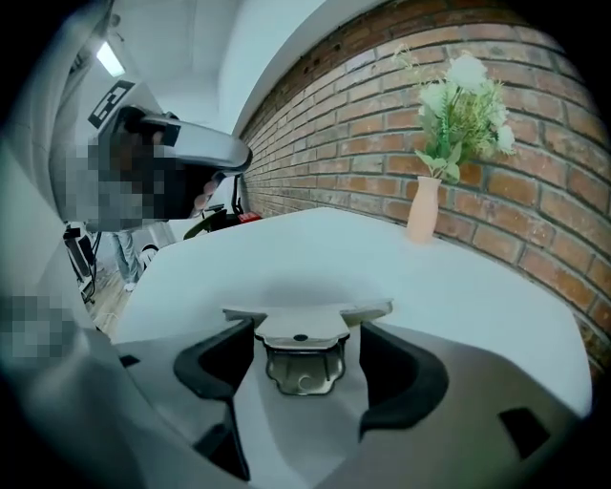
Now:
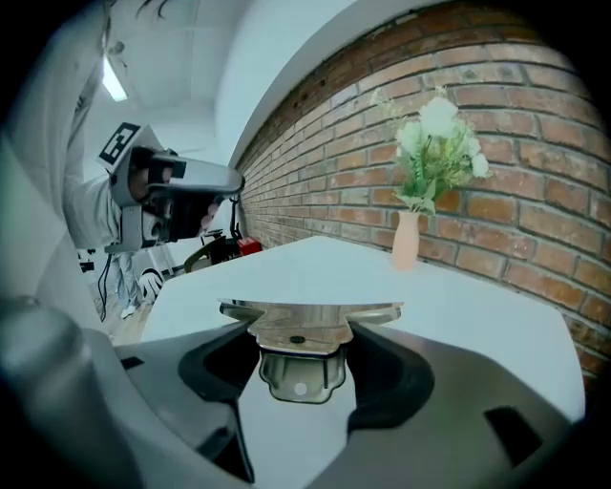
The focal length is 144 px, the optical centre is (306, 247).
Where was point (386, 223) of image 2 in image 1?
[400, 193]
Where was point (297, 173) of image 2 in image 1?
[305, 140]
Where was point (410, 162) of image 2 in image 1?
[434, 121]
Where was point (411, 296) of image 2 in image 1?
[430, 268]
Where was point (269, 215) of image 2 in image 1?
[273, 187]
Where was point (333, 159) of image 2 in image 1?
[346, 125]
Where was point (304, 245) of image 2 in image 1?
[309, 215]
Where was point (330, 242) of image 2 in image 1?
[337, 213]
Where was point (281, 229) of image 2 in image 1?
[284, 202]
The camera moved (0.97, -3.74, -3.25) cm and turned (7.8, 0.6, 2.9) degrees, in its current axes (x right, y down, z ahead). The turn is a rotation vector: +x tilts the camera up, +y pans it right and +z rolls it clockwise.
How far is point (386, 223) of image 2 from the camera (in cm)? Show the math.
Match in image 1: (400, 193)
Lens distortion: too large to triangulate
Estimated depth ≈ 36.9 cm
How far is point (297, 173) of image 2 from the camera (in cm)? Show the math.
Match in image 1: (305, 140)
Lens distortion: too large to triangulate
Estimated depth ≈ 64.2 cm
